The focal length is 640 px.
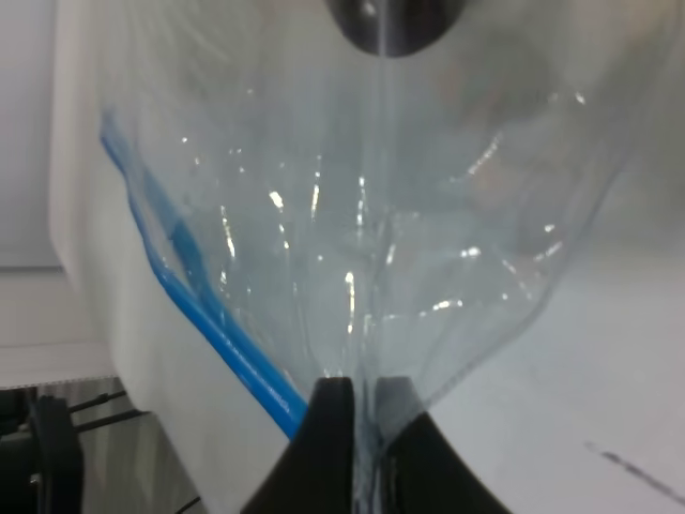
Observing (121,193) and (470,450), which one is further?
(121,193)

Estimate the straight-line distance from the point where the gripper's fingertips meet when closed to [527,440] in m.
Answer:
0.084

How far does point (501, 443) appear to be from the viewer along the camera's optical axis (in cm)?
19.3

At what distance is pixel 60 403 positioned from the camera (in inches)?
22.53

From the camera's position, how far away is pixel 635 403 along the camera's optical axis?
0.104 metres

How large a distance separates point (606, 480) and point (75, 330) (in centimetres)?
141.2

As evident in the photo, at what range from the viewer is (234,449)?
14.07 inches

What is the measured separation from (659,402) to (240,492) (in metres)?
0.255

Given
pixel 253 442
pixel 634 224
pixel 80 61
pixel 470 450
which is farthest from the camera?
pixel 80 61

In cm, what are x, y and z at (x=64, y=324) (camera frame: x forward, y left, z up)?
(136.2, 57.7, -13.4)

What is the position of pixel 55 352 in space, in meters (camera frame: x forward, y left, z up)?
(1.383, 0.606, -0.195)

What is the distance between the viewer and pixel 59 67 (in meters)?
0.761

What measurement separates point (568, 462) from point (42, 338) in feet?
4.484

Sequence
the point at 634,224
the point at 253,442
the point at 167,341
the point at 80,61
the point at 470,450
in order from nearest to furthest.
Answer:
the point at 634,224 → the point at 470,450 → the point at 253,442 → the point at 167,341 → the point at 80,61

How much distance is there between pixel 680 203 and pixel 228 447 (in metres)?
0.284

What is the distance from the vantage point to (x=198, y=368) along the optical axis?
0.404m

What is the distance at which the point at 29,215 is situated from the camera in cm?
85.7

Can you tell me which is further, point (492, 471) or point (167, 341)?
point (167, 341)

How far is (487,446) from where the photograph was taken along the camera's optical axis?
0.198 m

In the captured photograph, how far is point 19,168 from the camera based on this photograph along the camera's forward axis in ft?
2.704

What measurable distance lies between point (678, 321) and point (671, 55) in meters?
0.063

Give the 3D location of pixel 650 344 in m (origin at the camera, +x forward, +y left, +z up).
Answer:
(0.153, -0.073, -0.020)

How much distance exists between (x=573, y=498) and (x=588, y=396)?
1.11 inches

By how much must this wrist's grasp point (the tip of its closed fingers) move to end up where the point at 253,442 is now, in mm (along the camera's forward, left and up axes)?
(218, 50, -64)

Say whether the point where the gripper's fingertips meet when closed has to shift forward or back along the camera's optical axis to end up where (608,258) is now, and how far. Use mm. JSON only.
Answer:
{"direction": "forward", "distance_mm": 43}

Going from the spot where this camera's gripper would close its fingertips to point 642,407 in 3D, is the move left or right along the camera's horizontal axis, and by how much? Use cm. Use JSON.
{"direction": "right", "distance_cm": 4.3}

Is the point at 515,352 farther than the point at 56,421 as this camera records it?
No
